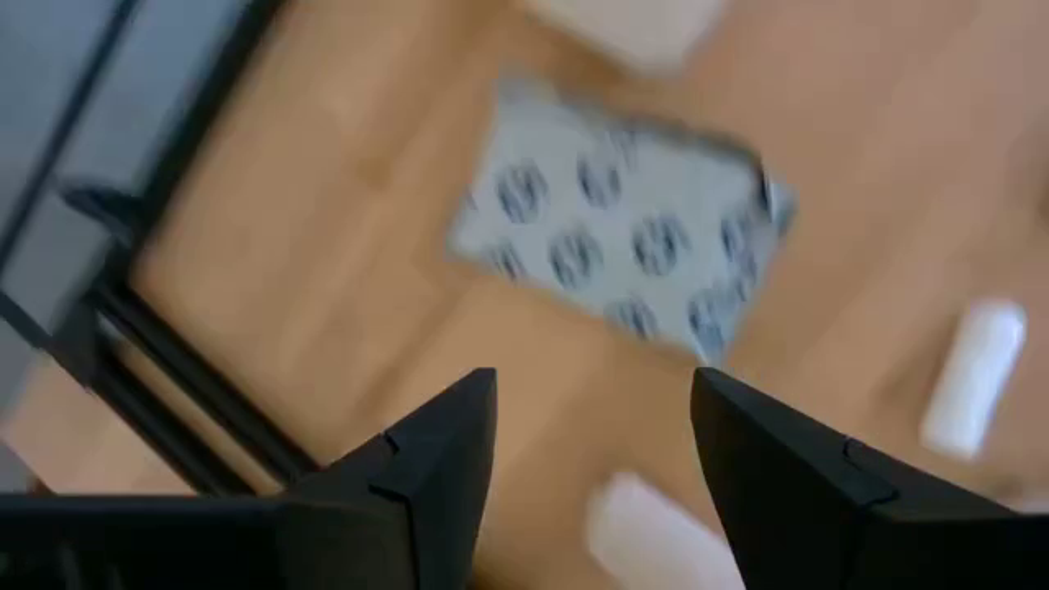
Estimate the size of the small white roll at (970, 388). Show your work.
Physical span ≈ 9.3 cm
Endpoints: (945, 453), (1004, 301)
Span in the image = √((1004 − 945)² + (453 − 301)²) = 163 px
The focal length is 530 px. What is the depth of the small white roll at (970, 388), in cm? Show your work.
Distance = focal length × physical span / span in the image = 530 × 9.3 / 163 = 30.2 cm
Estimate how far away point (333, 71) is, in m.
0.382
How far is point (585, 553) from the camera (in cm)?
34.7
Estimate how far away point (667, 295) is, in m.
0.295
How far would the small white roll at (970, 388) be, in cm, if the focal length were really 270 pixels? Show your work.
Distance = focal length × physical span / span in the image = 270 × 9.3 / 163 = 15.4 cm
